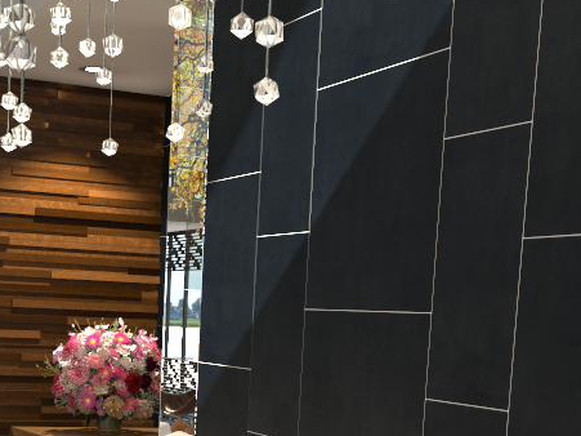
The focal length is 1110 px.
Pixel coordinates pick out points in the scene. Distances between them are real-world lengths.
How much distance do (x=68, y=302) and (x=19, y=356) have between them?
46cm

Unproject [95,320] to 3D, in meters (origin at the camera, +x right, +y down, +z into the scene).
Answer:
(-1.23, 0.63, 6.99)

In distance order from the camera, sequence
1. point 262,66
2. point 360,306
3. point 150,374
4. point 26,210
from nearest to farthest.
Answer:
point 360,306 → point 262,66 → point 150,374 → point 26,210

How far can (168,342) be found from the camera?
375cm

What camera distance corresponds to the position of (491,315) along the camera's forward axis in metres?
2.31

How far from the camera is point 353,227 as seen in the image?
110 inches

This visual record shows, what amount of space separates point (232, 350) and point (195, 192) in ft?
1.91

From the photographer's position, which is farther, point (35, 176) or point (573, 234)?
point (35, 176)

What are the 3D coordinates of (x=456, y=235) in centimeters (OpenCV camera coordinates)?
(35, 4, 244)

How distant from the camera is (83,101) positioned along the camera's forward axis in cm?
705

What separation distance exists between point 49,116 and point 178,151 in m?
3.37

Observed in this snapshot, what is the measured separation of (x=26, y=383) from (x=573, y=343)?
519 centimetres

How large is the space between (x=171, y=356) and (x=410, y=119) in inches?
56.3

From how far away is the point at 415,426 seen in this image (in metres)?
2.49

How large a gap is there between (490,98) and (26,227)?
16.0 ft

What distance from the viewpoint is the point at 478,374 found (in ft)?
7.61

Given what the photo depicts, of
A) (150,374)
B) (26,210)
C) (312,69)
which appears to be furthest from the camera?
(26,210)

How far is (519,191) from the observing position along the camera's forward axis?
89.8 inches

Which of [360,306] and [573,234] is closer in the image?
[573,234]

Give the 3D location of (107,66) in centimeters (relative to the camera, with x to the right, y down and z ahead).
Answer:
(-103, -83, 649)

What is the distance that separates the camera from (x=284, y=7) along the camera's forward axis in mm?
3215

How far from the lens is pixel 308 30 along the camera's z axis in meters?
3.08

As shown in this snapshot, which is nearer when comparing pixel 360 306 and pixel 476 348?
pixel 476 348
